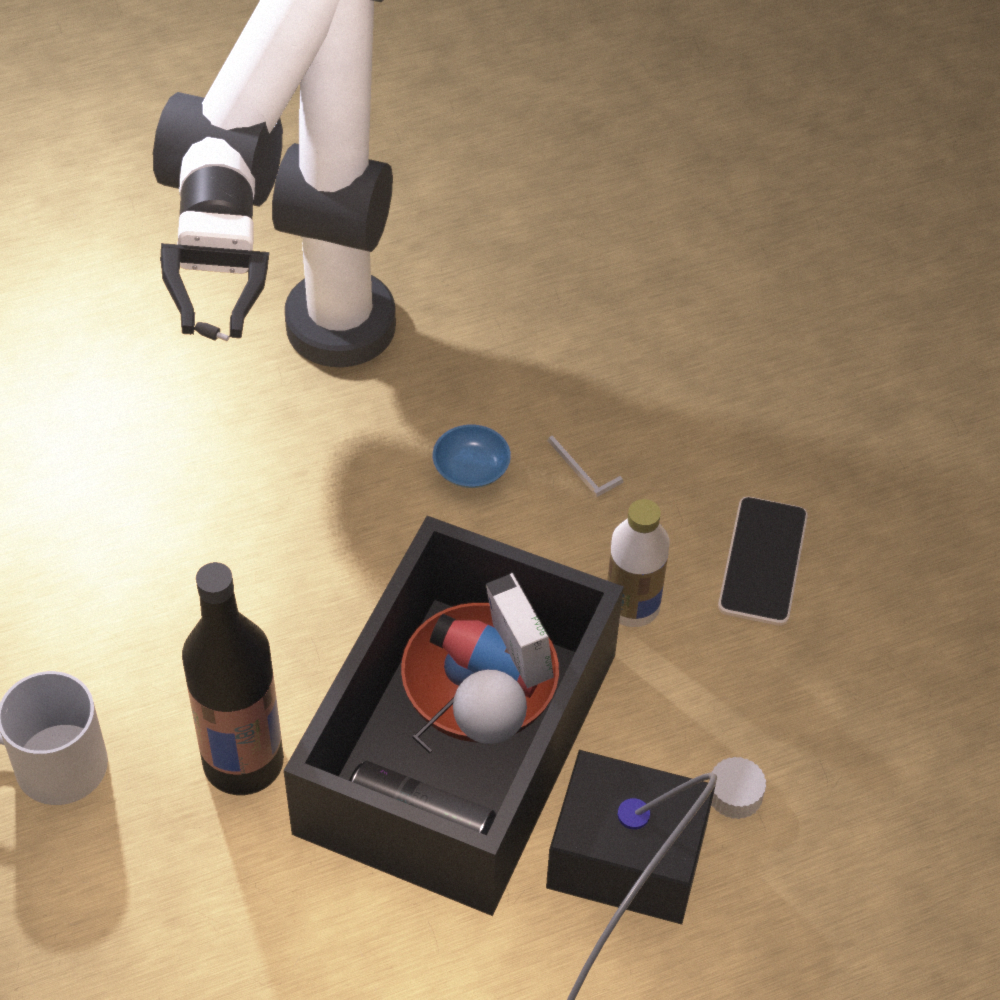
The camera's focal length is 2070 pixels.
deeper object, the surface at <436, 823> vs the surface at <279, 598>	the surface at <279, 598>
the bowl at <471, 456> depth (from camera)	7.1 ft
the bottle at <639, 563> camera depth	6.4 ft
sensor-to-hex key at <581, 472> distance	7.0 ft
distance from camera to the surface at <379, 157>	7.9 ft
